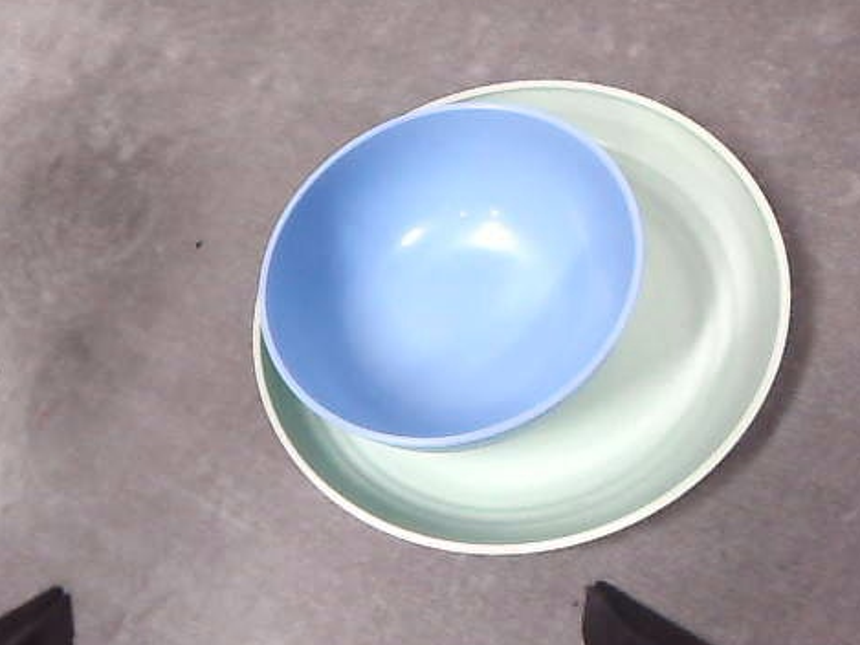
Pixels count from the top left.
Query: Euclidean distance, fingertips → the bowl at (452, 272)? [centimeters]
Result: 25.4 centimeters from the fingertips.
